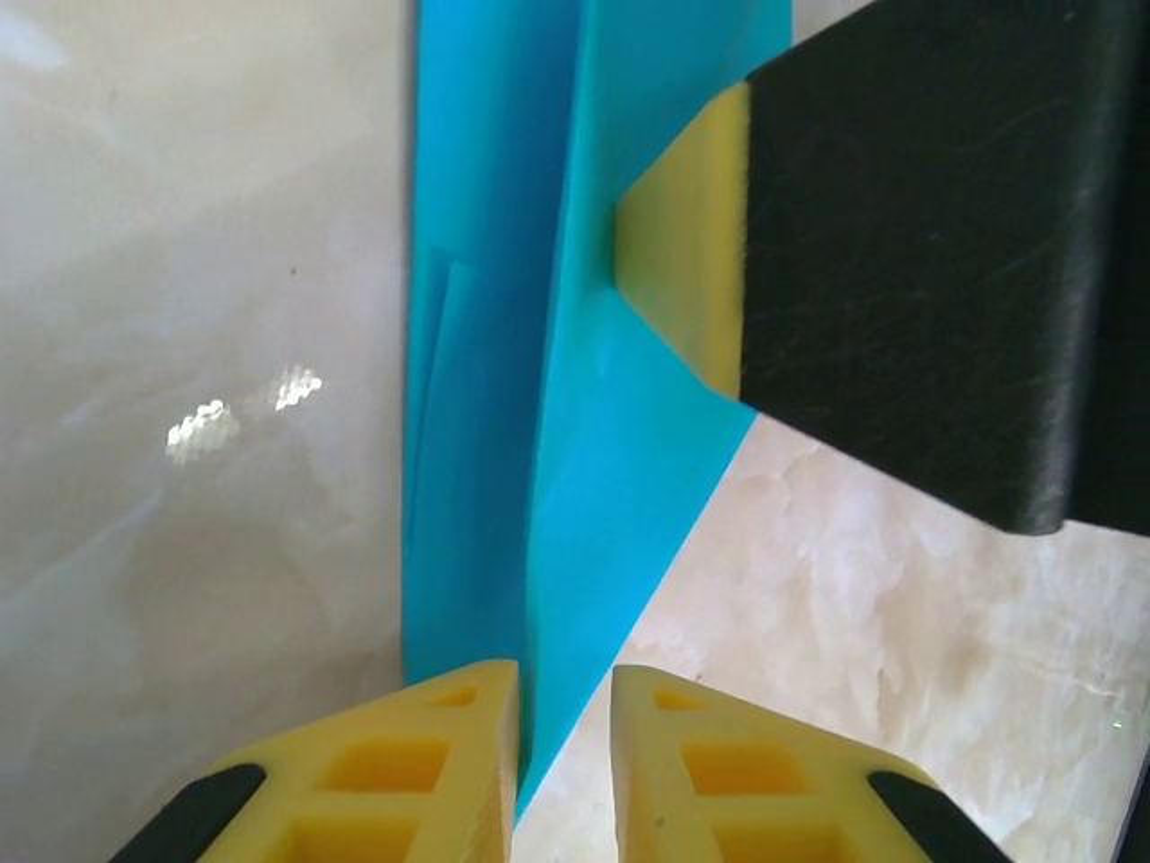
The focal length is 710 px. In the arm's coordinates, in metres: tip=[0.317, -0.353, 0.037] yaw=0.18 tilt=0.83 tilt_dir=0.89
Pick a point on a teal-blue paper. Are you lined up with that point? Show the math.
Teal-blue paper: pixel (568, 453)
Spot straight below the gripper: (498, 667)
Offset right in the picture ≈ 0.013 m
Offset up in the picture ≈ 0.033 m
Picture right, in the arm's axes = (cos(yaw), sin(yaw)) = (cos(0.18), sin(0.18)) = (0.984, 0.179)
Picture up, in the arm's axes = (-sin(yaw), cos(yaw)) = (-0.179, 0.984)
Move = offset right * picture right + offset up * picture up = 0.013 * (0.984, 0.179) + 0.033 * (-0.179, 0.984) = (0.007, 0.035) m
New position = tip + move = (0.317, -0.353) + (0.007, 0.035) = (0.324, -0.318) m
Distance to move = sqrt(0.007^2 + 0.035^2) = 0.036 m
Lined up (within 0.02 m)? 0.036 >= 0.02, so no
